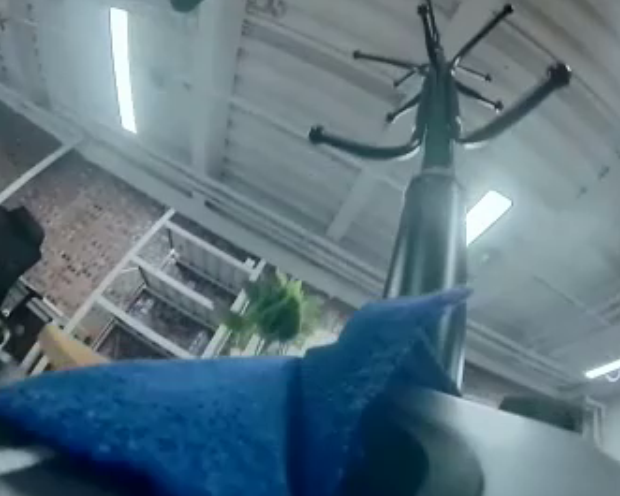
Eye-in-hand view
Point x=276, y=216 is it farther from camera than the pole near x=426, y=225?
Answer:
yes
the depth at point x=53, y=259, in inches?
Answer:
94 inches
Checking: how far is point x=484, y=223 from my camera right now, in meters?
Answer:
1.78 meters
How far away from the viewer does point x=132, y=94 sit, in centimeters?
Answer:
213 centimeters
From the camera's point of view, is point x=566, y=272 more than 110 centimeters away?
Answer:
yes
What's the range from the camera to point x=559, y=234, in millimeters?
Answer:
1982 millimeters
